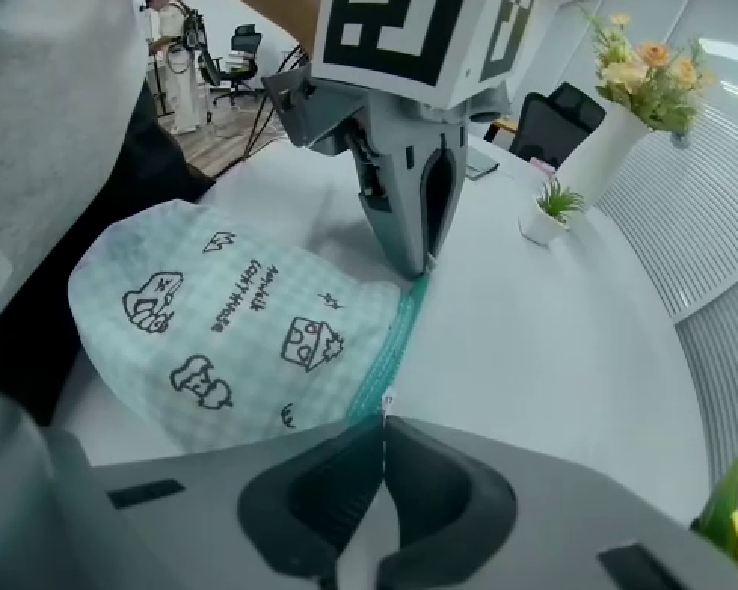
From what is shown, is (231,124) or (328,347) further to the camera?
(231,124)

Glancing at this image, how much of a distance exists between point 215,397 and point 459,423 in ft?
0.441

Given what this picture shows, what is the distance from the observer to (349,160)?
0.968 feet

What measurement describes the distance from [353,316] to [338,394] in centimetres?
4.1

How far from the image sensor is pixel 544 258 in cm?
25.2

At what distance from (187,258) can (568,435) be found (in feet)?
0.957

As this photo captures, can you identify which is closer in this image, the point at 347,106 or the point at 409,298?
the point at 347,106

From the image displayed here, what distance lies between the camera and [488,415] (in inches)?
5.14

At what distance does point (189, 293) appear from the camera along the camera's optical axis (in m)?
0.088

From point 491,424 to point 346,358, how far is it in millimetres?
111

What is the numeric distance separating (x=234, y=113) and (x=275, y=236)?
140.12 inches

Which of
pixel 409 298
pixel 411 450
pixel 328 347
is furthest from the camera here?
pixel 409 298

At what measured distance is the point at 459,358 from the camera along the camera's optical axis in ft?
0.499

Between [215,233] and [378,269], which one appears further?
[378,269]

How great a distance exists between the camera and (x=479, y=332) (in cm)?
16.8

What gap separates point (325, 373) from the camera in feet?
0.332

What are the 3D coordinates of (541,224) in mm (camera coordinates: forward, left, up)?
(239, -218, 94)

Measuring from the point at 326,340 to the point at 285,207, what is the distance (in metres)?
0.169

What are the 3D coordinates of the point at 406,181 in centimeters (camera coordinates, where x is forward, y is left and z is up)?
(11.4, -1.9, 6.1)

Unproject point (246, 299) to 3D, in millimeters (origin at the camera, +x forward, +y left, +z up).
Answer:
(96, 55, -2)

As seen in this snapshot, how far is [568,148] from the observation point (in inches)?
33.31

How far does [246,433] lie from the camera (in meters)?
0.078

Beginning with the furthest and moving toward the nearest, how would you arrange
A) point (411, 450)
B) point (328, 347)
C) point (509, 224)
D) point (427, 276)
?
1. point (509, 224)
2. point (427, 276)
3. point (328, 347)
4. point (411, 450)
